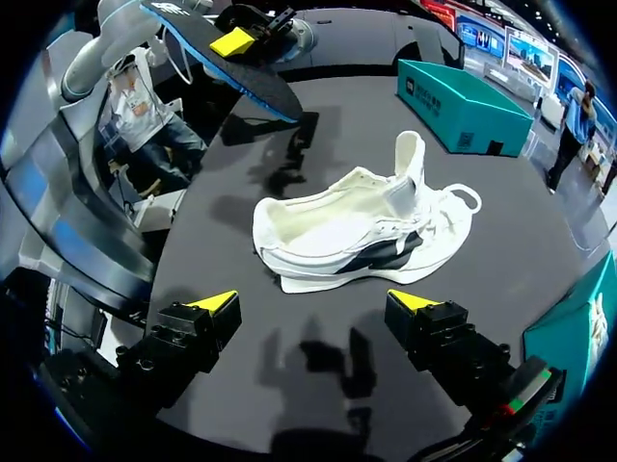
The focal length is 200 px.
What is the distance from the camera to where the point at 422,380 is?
0.160m

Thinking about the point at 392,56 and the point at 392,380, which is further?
the point at 392,56

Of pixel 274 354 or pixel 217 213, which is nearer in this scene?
pixel 274 354

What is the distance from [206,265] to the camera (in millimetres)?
291

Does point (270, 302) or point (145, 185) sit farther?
point (145, 185)

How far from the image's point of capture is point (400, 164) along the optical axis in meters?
0.181

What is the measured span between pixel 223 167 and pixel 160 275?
27.9 cm

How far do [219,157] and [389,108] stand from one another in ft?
1.655

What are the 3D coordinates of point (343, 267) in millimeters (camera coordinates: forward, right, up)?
(199, 31, -46)

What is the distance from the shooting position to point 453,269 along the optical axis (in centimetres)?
23.3

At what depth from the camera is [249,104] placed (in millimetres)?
675

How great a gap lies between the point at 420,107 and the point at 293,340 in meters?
0.609

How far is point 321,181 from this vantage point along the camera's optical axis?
363 millimetres

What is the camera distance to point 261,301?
9.84 inches

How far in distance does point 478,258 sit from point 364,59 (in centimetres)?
266.5

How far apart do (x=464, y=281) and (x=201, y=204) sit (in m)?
0.481

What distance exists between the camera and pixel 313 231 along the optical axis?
22.7 centimetres

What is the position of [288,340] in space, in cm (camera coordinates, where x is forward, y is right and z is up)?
(21.7, -2.9, -14.4)

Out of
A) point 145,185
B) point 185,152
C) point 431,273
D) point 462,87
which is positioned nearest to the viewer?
point 431,273

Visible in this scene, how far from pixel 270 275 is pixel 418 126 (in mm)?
497

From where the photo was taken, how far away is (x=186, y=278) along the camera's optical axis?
0.920 feet

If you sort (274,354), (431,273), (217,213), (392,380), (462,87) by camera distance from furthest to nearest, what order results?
(462,87) > (217,213) > (431,273) > (274,354) > (392,380)

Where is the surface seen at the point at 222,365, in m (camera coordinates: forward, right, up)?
(0.199, -0.118, -0.189)
